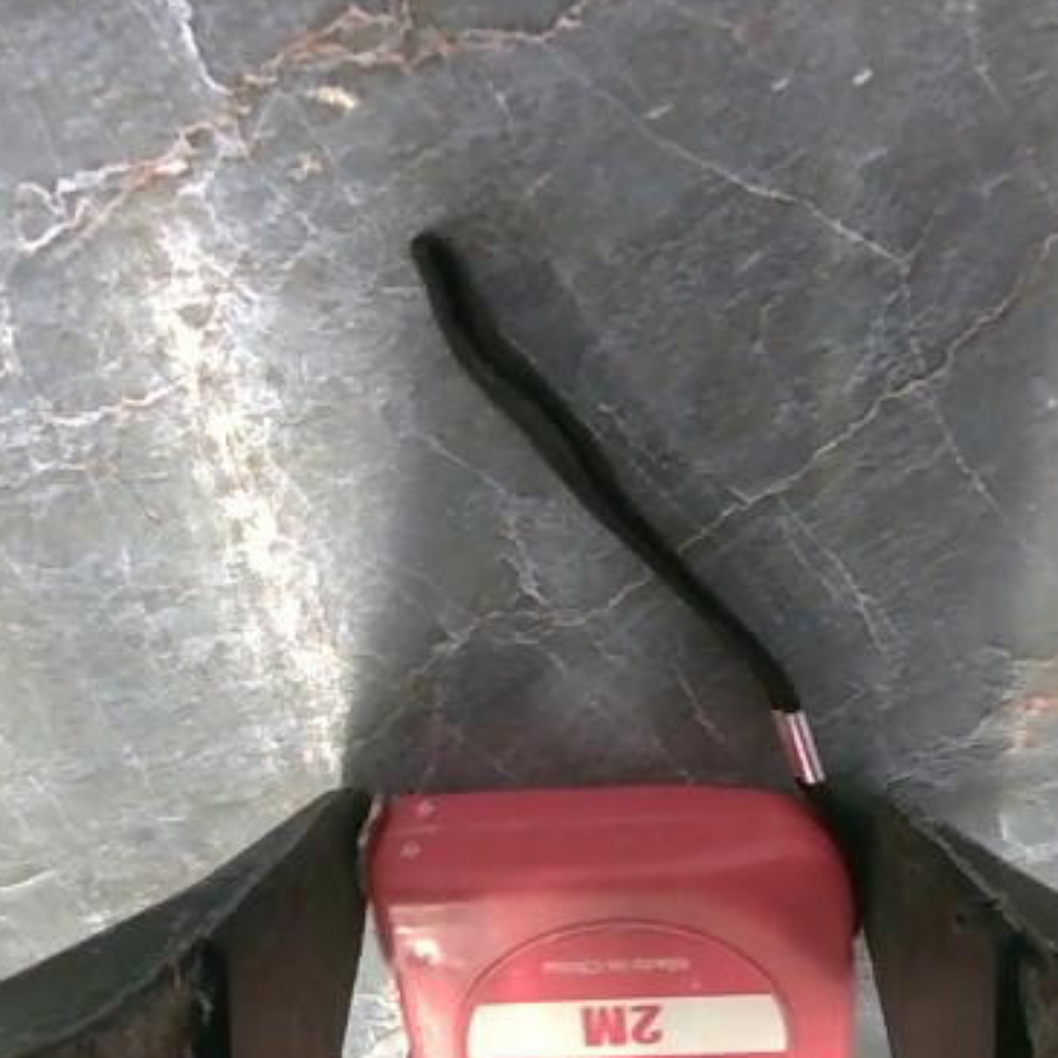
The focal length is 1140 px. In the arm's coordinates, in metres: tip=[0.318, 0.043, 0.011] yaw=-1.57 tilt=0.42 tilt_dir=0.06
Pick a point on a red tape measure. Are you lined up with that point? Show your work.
Red tape measure: at (610, 984)
Where the gripper would land: (610, 816)
Gap right in the picture ≈ 0.001 m
Gap up in the picture ≈ -0.014 m
Picture right, in the arm's axes = (cos(yaw), sin(yaw)) = (cos(-1.57), sin(-1.57)) = (0.001, -1.000)
Picture up, in the arm's axes = (-sin(yaw), cos(yaw)) = (1.000, 0.001)
Move = gap right * picture right + gap up * picture up = 0.001 * (0.001, -1.000) + (-0.014) * (1.000, 0.001) = (-0.014, -0.001) m
New position = tip + move = (0.318, 0.043) + (-0.014, -0.001) = (0.304, 0.042) m
Length of the move = sqrt((-0.014)^2 + (-0.001)^2) = 0.014 m
Lined up (within 0.02 m)? 0.014 < 0.02, so yes
